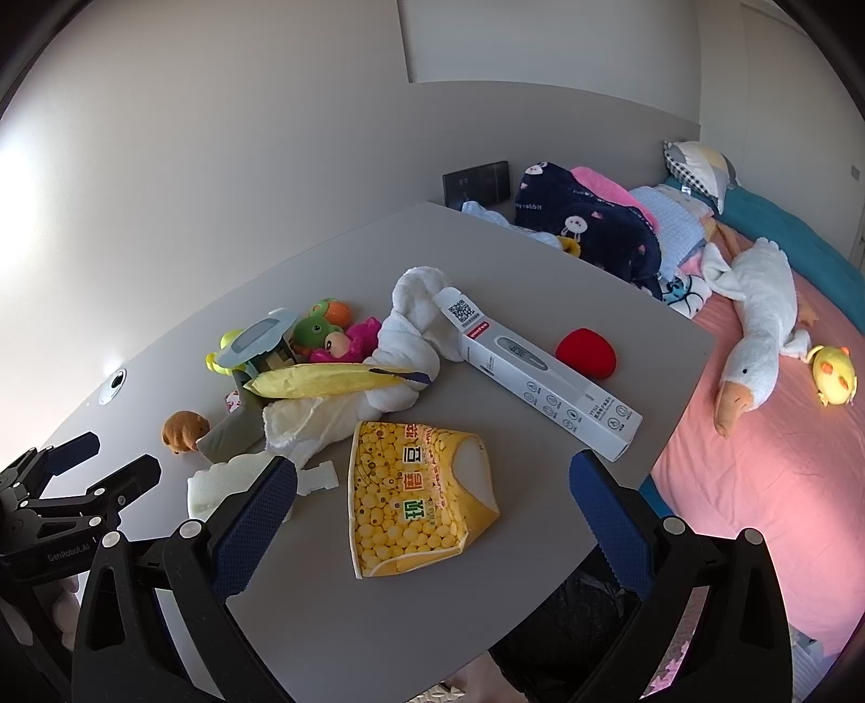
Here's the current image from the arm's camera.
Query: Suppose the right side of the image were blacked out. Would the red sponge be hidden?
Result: yes
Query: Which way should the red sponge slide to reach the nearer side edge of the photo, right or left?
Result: right
